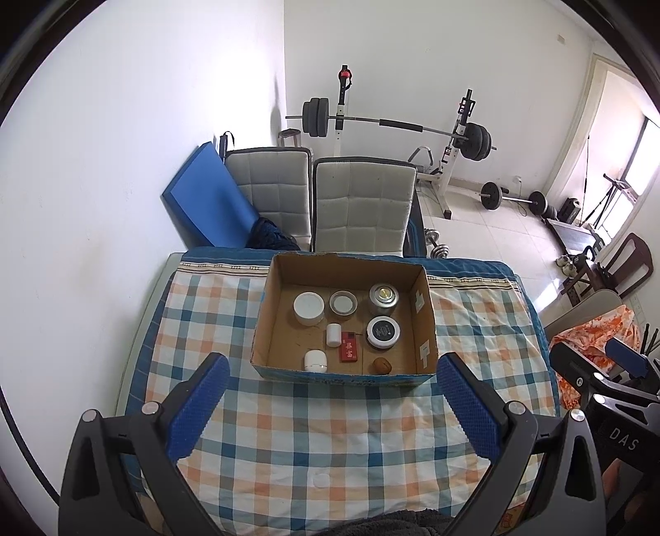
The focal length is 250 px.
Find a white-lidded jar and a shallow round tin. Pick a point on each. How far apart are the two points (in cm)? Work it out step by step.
White-lidded jar: pixel (308, 307), depth ≈ 54.3 cm
Shallow round tin: pixel (342, 304), depth ≈ 57.2 cm
Difference across the image ≈ 7.5 cm
Depth difference = 57.2 - 54.3 = 2.9 cm
Total distance = sqrt(difference across the image^2 + depth difference^2) = sqrt(7.5^2 + 2.9^2) = 8.0 cm
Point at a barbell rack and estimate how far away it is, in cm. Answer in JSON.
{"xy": [392, 124], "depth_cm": 159.7}
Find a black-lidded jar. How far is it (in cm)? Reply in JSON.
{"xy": [384, 332], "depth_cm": 52.7}
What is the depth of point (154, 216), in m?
0.597
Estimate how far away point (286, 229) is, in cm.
113.8
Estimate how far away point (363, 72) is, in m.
1.476
